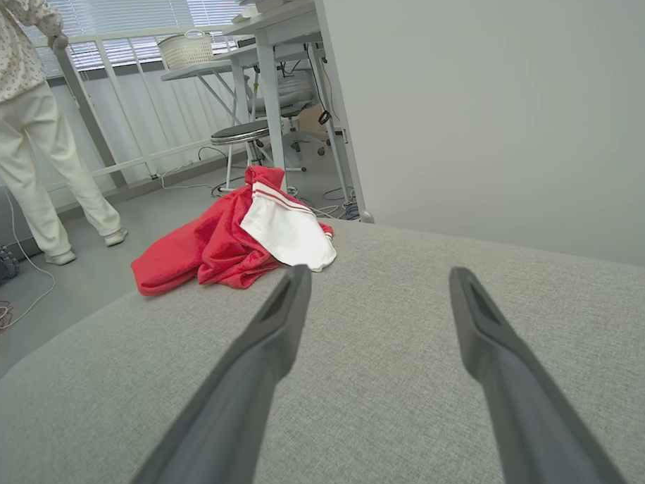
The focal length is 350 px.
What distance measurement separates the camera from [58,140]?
1857mm

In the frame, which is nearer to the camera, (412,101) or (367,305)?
(367,305)

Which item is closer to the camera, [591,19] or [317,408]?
[317,408]

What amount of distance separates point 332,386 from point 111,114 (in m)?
3.35

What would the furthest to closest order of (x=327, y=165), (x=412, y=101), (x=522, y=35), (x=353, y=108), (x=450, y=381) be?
(x=327, y=165) > (x=353, y=108) > (x=412, y=101) > (x=522, y=35) > (x=450, y=381)

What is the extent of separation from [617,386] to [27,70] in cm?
227.4

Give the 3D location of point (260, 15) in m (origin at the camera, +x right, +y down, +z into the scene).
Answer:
(-0.166, -0.609, 0.946)

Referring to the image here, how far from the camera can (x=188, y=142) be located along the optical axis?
330.8cm

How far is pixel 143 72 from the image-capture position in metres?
2.99

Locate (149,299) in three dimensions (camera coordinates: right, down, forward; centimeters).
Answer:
(-22.9, 7.7, 49.1)

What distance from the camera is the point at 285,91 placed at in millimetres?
2570

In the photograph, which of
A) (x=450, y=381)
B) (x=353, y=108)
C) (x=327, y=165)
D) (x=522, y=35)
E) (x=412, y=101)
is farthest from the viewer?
(x=327, y=165)

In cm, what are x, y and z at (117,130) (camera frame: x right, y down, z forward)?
(-165.2, -90.2, 299.0)

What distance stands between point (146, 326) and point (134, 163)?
2.98m

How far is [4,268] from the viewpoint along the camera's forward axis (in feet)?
6.99

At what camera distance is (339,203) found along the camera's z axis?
1.76 metres

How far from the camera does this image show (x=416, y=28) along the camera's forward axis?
57.9cm

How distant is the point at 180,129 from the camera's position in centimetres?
324.1

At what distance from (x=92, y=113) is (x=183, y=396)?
126.26 inches

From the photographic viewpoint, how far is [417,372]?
0.821 ft

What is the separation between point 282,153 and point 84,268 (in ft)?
4.54

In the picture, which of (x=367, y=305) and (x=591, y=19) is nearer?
(x=367, y=305)

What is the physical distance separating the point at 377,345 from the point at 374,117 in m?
0.58
